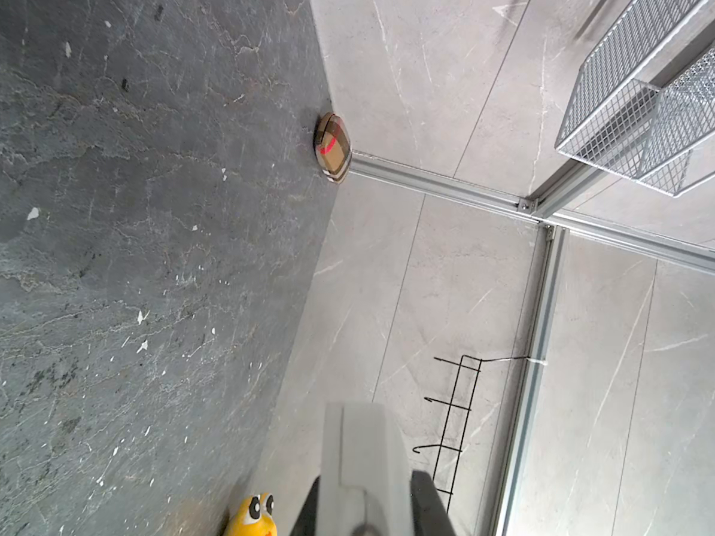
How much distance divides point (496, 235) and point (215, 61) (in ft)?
2.292

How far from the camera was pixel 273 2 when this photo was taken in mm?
357

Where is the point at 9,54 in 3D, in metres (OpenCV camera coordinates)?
(-0.134, -0.077, 0.160)

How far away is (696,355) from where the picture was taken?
793mm

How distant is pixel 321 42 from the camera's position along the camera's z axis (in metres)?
0.551

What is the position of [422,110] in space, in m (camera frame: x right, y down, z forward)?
(0.104, -0.235, 0.637)

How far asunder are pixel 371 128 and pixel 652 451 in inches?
31.84

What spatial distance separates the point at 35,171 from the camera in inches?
7.19

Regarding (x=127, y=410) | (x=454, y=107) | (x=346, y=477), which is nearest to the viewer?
(x=346, y=477)

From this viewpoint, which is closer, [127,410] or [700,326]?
[127,410]

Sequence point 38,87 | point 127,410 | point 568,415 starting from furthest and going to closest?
point 568,415, point 127,410, point 38,87

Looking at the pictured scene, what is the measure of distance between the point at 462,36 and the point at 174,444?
51.3 centimetres

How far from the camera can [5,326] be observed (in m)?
0.188

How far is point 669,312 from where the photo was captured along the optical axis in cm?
80.9

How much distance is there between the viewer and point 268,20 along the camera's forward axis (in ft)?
1.168

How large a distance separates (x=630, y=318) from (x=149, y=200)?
2.958ft

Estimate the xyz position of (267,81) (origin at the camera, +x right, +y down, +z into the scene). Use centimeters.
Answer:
(-8.4, -16.5, 38.3)

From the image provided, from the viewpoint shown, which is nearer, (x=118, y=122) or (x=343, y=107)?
(x=118, y=122)

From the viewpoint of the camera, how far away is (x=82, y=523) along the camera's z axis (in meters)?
0.280

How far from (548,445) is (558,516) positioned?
12.3 cm

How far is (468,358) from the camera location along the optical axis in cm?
82.6

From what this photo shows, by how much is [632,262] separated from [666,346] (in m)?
0.173

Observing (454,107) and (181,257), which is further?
(454,107)
